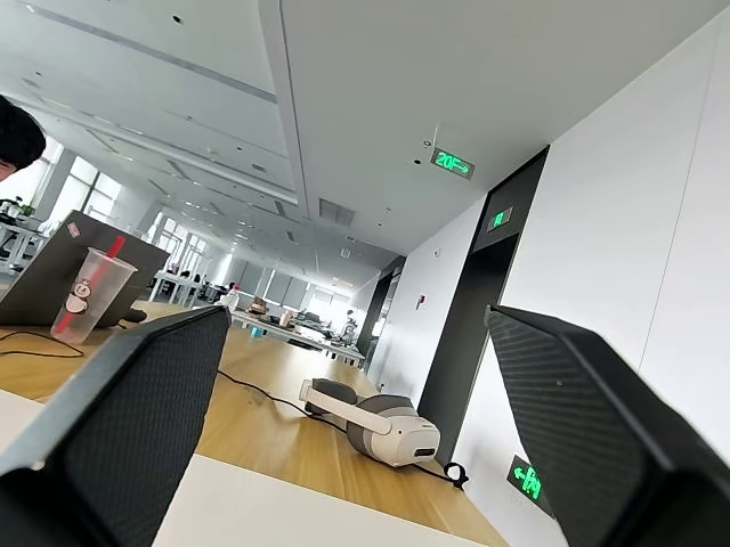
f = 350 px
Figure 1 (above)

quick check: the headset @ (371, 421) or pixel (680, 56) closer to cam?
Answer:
Going with the headset @ (371, 421).
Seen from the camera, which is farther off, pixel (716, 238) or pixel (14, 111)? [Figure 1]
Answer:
Probably pixel (716, 238).
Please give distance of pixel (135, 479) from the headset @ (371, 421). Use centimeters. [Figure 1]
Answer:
Roughly 53.4 centimetres in a straight line.
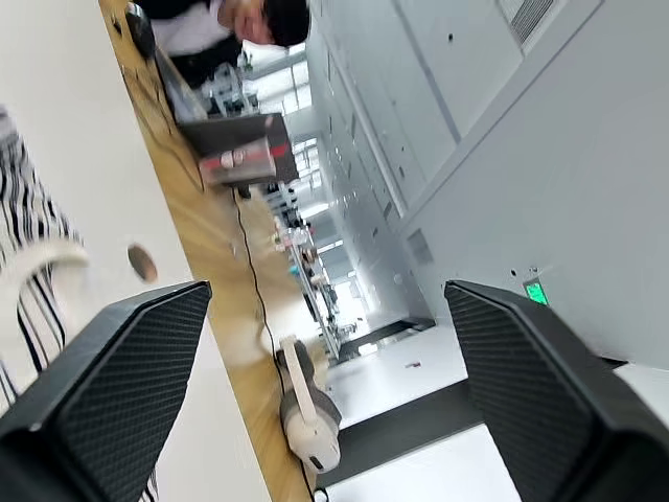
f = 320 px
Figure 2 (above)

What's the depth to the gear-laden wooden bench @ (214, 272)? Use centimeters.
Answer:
Roughly 58.9 centimetres from the viewpoint.
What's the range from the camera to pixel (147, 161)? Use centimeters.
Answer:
I'd estimate 48.0 centimetres.
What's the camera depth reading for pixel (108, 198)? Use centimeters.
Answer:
Its depth is about 34.5 centimetres.
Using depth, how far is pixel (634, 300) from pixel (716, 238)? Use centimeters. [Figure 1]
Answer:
It comes to 28.6 centimetres.
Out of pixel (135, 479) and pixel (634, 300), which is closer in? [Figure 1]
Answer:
Going with pixel (135, 479).
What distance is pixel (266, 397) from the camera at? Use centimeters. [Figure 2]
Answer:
Close to 59.7 centimetres.
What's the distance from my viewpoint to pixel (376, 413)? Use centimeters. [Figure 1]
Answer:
I'd estimate 57.9 centimetres.
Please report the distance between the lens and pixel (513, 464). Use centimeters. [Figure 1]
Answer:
About 148.6 centimetres from the camera.
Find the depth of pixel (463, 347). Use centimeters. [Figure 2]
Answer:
About 9.2 centimetres.
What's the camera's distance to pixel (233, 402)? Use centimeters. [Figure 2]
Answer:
Roughly 44.6 centimetres.
